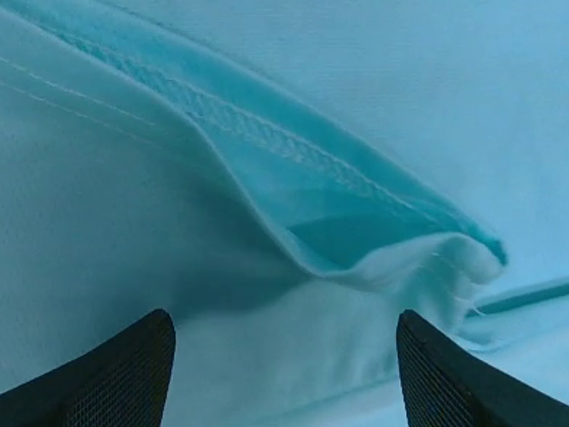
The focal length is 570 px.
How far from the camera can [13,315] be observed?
0.14 meters

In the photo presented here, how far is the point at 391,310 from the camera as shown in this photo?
7.16 inches

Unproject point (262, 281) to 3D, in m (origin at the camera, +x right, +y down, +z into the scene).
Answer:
(-0.006, 0.019, 0.162)

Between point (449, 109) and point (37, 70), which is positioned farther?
point (449, 109)

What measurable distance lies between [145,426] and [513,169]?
129 millimetres

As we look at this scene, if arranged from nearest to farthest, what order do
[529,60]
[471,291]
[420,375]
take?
[420,375] → [529,60] → [471,291]

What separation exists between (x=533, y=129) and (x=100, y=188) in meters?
0.12

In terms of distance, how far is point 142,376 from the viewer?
4.70 inches

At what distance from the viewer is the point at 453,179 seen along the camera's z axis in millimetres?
168

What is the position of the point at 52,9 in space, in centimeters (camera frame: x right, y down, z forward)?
(-4.7, -4.1, 12.0)

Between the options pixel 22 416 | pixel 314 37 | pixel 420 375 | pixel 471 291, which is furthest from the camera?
pixel 471 291

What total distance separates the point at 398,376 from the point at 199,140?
11.2cm

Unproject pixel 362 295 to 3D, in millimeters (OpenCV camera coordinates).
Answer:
(24, 26, 176)

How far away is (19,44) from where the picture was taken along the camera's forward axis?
12.0cm

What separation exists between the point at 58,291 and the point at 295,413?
0.09 m

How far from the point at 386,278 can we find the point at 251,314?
4.3 cm

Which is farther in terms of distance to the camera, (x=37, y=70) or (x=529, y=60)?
(x=529, y=60)

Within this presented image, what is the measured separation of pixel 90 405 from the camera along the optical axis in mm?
92

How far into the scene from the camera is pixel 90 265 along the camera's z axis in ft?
0.47

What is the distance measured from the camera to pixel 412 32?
14.6cm

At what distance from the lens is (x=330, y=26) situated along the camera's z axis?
13.9 centimetres

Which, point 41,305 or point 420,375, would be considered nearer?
point 420,375

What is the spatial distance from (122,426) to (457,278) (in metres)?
0.12
